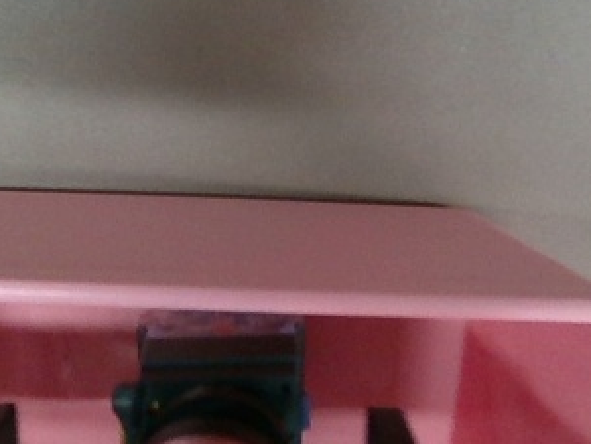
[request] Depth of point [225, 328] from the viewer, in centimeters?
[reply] approx. 15.1 cm
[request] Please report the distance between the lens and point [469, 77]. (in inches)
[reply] approx. 7.2 in
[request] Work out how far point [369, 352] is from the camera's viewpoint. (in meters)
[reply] approx. 0.203 m
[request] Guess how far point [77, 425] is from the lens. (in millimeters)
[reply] approx. 199 mm
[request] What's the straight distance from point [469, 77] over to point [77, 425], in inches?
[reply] approx. 5.2 in
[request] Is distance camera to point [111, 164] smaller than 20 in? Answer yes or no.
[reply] yes
